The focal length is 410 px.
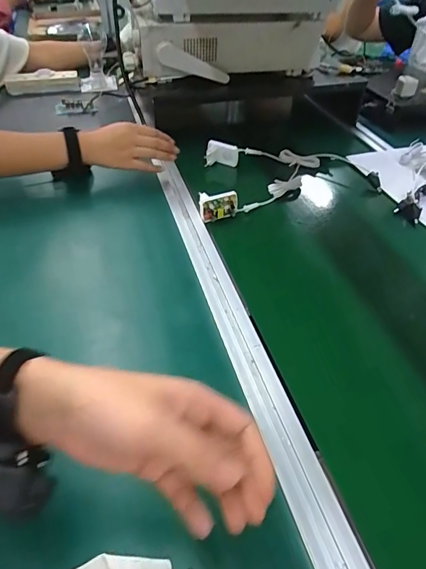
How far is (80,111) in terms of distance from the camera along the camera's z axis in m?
0.91

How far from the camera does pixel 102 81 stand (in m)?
1.04

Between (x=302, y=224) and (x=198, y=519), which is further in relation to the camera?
(x=302, y=224)

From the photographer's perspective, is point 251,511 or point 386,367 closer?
point 251,511

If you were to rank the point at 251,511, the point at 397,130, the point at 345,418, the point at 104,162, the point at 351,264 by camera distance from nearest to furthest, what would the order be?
the point at 251,511 < the point at 104,162 < the point at 351,264 < the point at 345,418 < the point at 397,130

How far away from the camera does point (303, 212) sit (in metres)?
0.69

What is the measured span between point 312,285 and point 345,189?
19.0 centimetres

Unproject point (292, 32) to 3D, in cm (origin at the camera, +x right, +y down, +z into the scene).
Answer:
(15.9, -50.3, 80.5)

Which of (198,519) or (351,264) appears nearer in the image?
(198,519)

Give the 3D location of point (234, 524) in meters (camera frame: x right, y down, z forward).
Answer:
(0.013, 0.144, 0.254)

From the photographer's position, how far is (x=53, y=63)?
4.072 ft

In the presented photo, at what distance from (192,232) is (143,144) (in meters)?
0.18

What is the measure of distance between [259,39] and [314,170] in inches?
11.22

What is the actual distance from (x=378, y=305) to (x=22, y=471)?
69.0 centimetres

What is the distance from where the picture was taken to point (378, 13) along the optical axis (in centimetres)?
120.7

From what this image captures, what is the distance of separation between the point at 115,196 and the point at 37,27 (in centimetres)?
142.1

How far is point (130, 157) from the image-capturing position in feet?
2.20

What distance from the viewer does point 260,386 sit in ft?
1.42

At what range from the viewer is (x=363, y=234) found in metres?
0.72

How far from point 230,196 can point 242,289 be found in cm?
21.6

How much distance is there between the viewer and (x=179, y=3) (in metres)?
0.73

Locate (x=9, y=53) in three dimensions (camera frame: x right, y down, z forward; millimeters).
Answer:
(-525, -595, 1040)

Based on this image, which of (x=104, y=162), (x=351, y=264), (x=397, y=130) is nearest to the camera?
(x=104, y=162)
